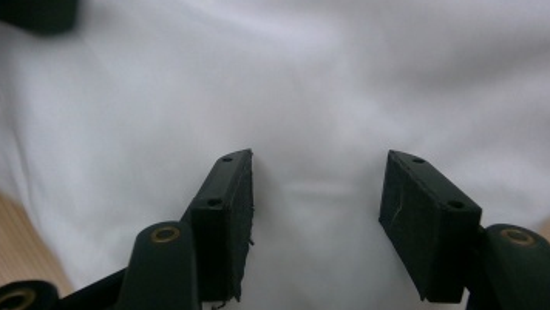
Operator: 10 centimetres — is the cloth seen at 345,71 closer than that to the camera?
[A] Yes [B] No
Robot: B
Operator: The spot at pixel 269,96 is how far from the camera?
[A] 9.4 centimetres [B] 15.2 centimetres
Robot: B
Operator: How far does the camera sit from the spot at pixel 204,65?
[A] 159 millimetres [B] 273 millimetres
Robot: A
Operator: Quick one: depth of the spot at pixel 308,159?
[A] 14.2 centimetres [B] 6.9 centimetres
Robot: A
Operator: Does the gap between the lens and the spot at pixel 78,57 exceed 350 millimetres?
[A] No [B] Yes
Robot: A
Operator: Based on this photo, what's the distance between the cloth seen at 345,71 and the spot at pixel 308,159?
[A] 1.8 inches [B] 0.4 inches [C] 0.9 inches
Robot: A
